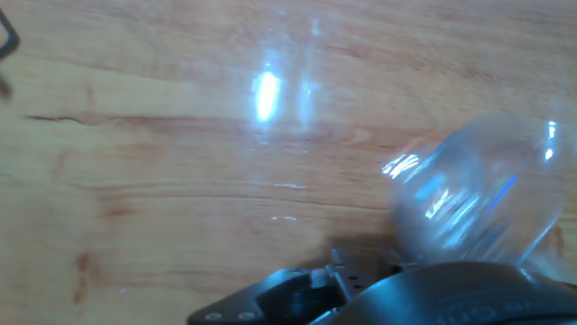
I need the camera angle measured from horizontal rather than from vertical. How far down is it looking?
88 deg
